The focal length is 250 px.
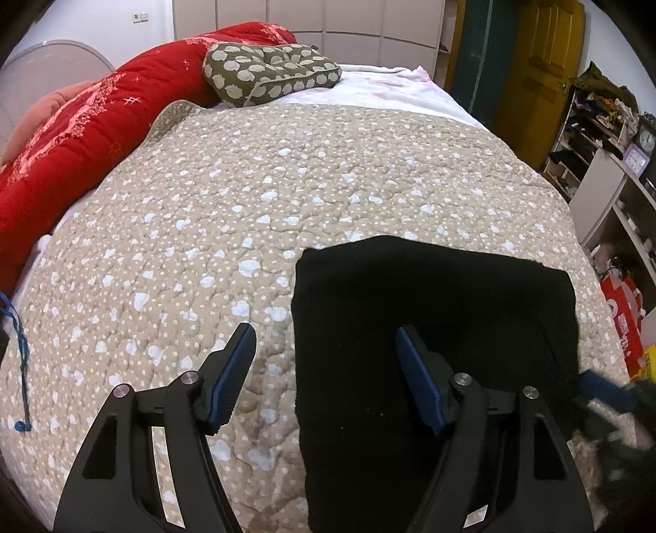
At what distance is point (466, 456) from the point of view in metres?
0.041

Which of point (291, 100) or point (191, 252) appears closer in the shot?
point (191, 252)

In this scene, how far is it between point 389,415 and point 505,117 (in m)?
3.433

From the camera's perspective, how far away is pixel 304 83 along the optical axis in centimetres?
55.5

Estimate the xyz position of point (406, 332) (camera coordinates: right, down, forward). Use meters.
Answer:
(0.035, 0.027, 0.102)

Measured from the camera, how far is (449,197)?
27.0 centimetres

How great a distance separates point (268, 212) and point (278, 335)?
0.127m

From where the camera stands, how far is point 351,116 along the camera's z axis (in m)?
0.422

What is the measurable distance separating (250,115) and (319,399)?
1.629 feet

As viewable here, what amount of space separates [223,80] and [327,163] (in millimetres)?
393

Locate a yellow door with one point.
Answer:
(537, 70)

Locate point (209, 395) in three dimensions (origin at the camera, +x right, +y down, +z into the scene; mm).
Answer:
(-37, 41, 68)

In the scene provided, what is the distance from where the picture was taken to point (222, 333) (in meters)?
0.156

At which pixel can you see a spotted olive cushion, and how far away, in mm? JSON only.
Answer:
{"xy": [271, 72], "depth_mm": 452}

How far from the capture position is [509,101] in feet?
6.138

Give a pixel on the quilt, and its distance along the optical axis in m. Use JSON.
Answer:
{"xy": [254, 213], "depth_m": 0.236}

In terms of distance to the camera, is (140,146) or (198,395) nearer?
(198,395)

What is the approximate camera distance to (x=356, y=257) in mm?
135

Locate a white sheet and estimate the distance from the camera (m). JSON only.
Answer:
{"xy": [394, 86], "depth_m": 0.679}

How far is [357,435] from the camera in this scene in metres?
0.088

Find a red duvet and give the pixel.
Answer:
(82,135)

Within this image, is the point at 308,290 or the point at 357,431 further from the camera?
the point at 308,290
